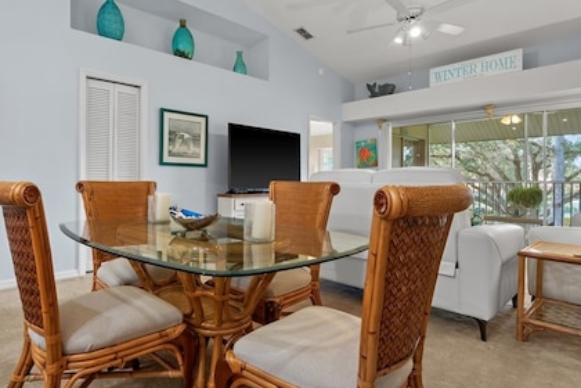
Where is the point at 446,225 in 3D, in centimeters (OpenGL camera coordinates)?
(40, -8, -102)

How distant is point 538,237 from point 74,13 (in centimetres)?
468

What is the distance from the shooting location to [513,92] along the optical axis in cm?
509

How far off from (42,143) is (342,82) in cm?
501

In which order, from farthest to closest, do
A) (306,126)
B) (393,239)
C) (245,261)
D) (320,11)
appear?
1. (306,126)
2. (320,11)
3. (245,261)
4. (393,239)

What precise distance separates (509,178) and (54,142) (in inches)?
238

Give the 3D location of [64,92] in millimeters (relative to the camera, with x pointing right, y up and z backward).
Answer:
(-2144, 961, -3265)

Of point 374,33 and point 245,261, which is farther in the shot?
point 374,33

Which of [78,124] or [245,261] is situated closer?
[245,261]

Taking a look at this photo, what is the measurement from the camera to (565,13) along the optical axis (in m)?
4.47

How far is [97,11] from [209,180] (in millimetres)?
2297

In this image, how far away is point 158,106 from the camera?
13.2 ft

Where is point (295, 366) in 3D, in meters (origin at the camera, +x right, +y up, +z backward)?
(0.01, -0.44, -0.98)

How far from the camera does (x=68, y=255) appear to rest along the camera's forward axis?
11.1ft

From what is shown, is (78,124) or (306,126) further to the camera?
(306,126)

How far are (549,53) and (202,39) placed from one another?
4591 mm

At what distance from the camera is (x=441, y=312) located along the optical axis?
2810mm

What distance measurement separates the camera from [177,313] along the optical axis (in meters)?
1.33

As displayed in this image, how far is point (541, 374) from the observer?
1.94 metres

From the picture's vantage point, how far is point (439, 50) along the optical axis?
5563 mm

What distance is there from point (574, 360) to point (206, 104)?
13.1 feet

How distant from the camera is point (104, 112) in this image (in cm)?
362

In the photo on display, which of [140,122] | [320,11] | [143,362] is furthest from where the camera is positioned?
[320,11]
